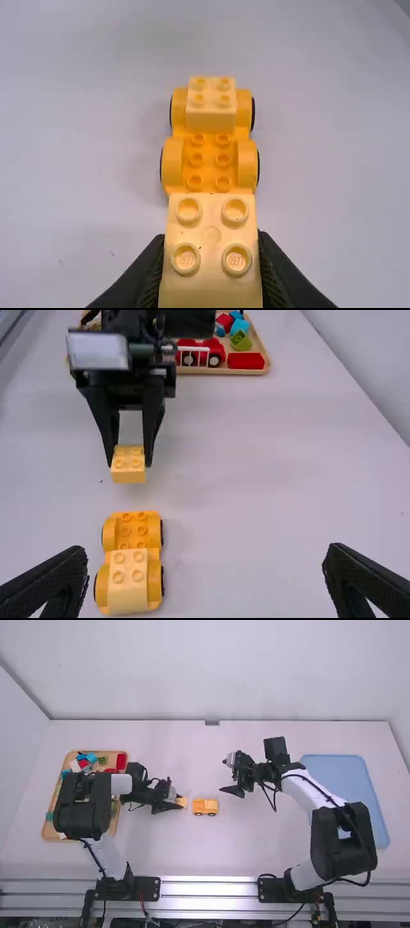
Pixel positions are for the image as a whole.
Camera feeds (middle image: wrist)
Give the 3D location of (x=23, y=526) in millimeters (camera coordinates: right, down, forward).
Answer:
(-197, 64, 269)

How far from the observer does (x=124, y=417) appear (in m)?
0.379

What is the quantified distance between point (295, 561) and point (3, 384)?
504 millimetres

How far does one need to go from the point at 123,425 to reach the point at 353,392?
16.93 inches

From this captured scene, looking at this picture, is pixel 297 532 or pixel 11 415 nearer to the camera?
pixel 297 532

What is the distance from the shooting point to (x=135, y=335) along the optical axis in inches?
7.73

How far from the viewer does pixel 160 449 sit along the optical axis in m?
0.351

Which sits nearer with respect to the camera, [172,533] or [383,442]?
[172,533]

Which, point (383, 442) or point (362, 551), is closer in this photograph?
point (362, 551)

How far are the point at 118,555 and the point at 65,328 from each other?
52.4 cm

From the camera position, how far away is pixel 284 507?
1.026ft

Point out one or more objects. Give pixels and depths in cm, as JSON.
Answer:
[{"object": "red block", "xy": [246, 362], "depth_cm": 46.5}, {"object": "green block", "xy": [241, 341], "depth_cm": 50.9}]

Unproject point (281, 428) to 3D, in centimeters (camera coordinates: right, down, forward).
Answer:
(12.2, -6.3, 40.1)

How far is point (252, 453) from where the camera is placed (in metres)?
0.362

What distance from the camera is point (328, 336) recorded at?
2.048ft

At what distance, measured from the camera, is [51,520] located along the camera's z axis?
276mm

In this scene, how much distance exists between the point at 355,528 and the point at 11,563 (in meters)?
0.381

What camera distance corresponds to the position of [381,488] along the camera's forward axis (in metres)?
0.347
